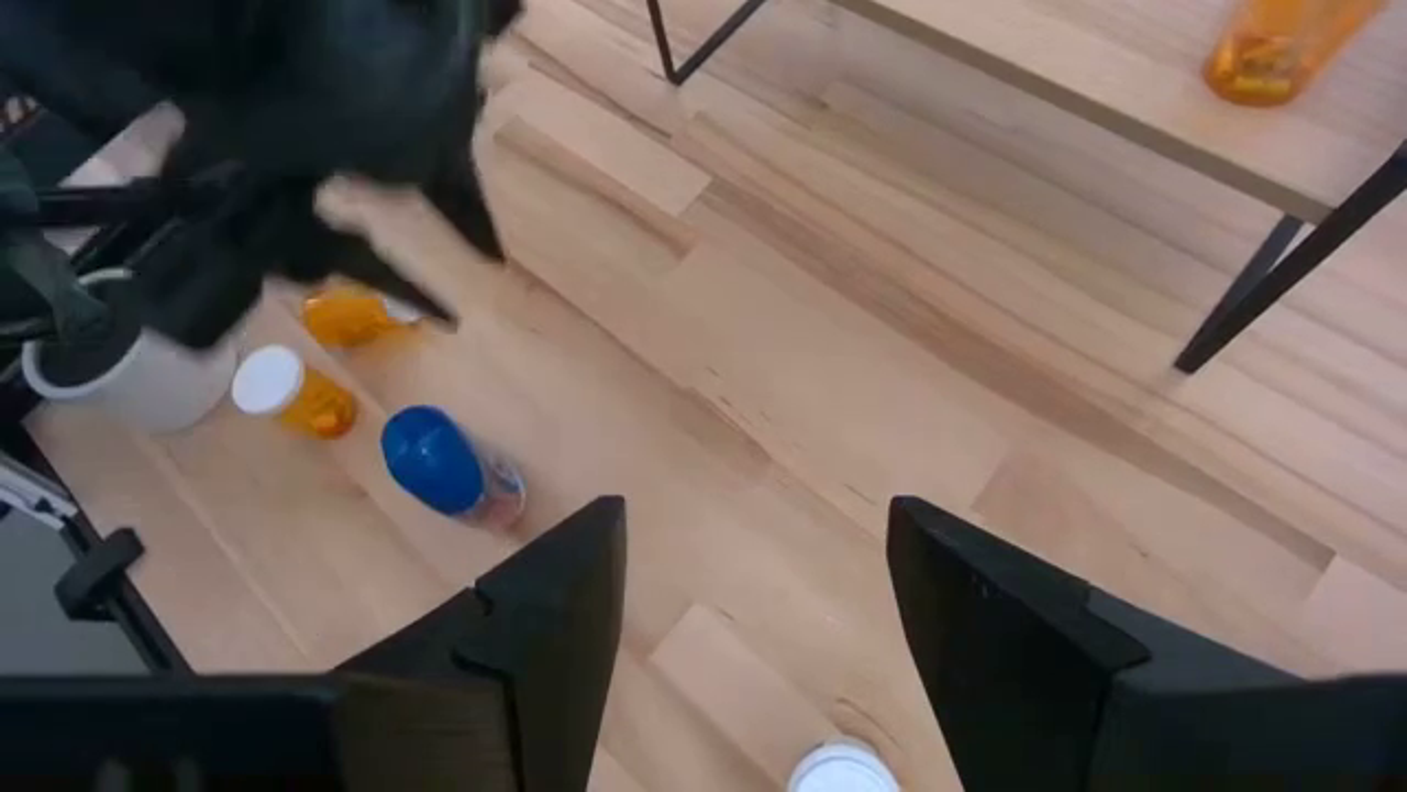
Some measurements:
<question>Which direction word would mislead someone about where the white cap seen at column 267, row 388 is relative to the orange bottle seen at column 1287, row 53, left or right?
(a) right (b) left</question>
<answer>(a)</answer>
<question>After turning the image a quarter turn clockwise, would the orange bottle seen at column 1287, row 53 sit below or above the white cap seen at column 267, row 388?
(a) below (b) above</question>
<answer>(a)</answer>
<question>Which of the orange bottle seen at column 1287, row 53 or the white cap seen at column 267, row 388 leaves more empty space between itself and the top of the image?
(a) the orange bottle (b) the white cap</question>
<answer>(b)</answer>
